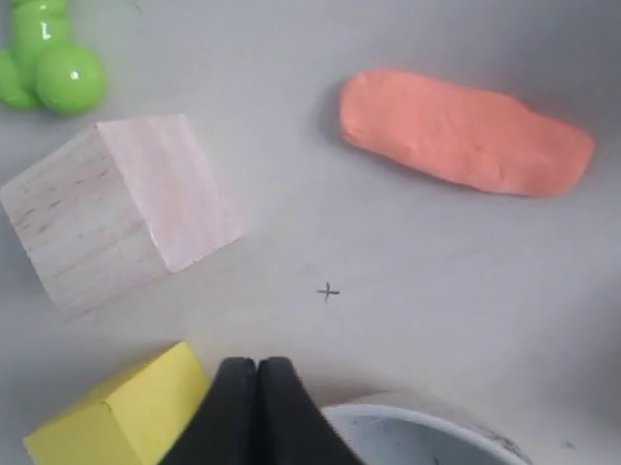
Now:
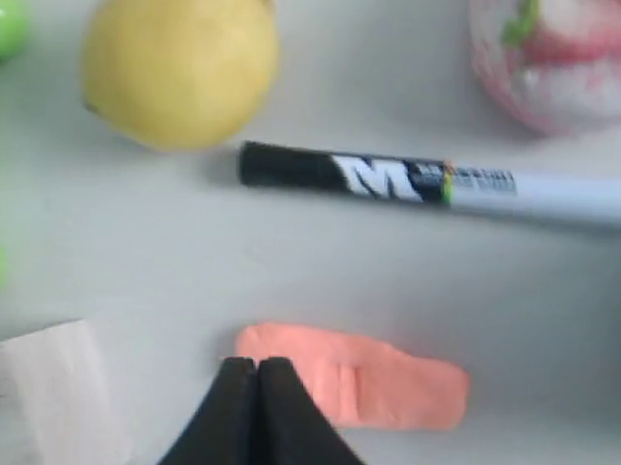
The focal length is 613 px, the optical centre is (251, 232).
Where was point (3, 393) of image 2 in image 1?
[106, 169]
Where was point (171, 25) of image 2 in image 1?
out of view
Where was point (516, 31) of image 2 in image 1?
out of view
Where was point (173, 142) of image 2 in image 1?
out of view
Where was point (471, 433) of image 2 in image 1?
[606, 172]
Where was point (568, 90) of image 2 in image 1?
out of view
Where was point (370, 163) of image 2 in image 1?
out of view
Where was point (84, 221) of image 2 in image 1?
[170, 17]
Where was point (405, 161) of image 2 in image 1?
out of view
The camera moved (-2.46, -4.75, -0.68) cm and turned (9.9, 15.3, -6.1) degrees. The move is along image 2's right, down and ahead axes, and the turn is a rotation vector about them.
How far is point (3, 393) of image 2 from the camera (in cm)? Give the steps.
Same point in image 1: (106, 169)
Lens distortion: small
With the camera's turn undone = (106, 169) rotated by (-9.9, -15.3, 6.1) degrees = (-79, 249)
Parallax in y = 249 − 393 = -144 px
Pixels from centre = 249 − 232 = 17 px
Depth = (focal length × move down − pixels from centre × move ahead) ÷ parallax = (613 × (-4.75) − 17 × (-0.68)) ÷ (-144) = (-2911.75 − (-11.56)) ÷ (-144) = -2900.19 ÷ (-144) = 20.1 cm
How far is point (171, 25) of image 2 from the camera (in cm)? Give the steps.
Same point in image 1: out of view, so can't triangulate
Depth by eye ≈ 18.7 cm
